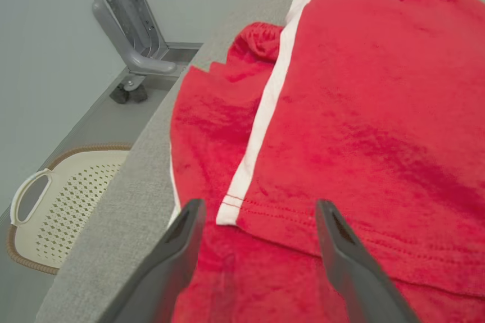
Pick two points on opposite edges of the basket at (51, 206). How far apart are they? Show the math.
True size: about 23.7 cm
Opposite edges: (18, 263), (88, 146)
Size in pixels = sqrt((88 - 18)^2 + (263 - 146)^2) = 136 px
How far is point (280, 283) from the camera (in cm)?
12.8
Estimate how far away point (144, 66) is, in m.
0.757
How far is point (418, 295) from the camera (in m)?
0.111
